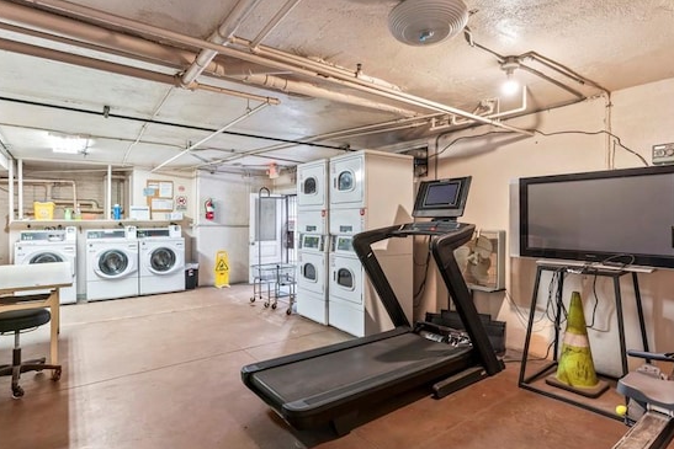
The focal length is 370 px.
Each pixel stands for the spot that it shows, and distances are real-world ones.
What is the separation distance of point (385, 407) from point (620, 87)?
330cm

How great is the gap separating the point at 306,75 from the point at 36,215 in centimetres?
606

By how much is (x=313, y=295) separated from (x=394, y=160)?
2072mm

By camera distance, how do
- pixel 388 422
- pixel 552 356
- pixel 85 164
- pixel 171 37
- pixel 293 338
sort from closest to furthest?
pixel 171 37 < pixel 388 422 < pixel 552 356 < pixel 293 338 < pixel 85 164

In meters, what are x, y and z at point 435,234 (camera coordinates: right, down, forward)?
(0.85, 0.08, 3.20)

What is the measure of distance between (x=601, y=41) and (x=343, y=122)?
259 cm

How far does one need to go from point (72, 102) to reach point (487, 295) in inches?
183

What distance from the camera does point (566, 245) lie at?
10.4ft

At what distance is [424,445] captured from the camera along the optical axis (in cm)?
224

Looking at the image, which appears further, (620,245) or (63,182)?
(63,182)

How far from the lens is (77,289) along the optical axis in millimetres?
6198

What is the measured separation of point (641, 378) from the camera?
151 cm

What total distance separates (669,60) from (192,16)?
3.22 m

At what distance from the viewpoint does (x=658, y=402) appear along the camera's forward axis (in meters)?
1.35

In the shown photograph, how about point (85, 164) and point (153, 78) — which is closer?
point (153, 78)

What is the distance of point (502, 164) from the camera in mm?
4061

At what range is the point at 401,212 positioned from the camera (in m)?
4.57

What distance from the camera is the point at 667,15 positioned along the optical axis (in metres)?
2.00

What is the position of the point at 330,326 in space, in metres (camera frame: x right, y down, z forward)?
(-0.07, 1.30, 4.74)

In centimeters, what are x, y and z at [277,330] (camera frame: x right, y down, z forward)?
(-72, 130, 460)

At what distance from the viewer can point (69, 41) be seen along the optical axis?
2260 millimetres

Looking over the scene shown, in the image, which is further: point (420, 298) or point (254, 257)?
point (254, 257)

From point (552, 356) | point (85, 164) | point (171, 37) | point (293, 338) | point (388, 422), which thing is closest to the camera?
point (171, 37)
